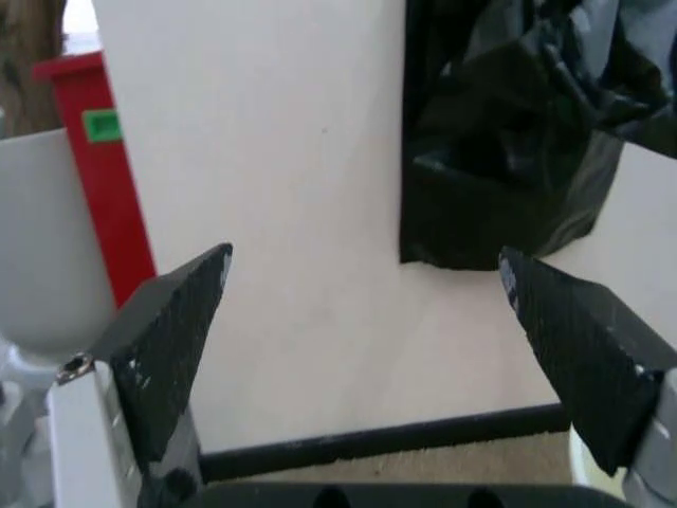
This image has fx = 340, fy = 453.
- I need to know if the point at [325, 98] is closer than 200 millimeters to the camera. Answer in JSON.
- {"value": false}
- Give me the range from the camera to the point at [290, 169]. Measure in millimeters. Answer in JSON.
- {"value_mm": 497}
- quick check: the point at [364, 186] or the point at [235, 394] closer to cam? Answer in JSON.
- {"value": "point at [364, 186]"}
- Camera distance of the point at [260, 24], in millimeters? Answer in JSON.
- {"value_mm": 431}
- Camera distance of the point at [175, 175], in millimeters? Answer in JSON.
- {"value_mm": 488}
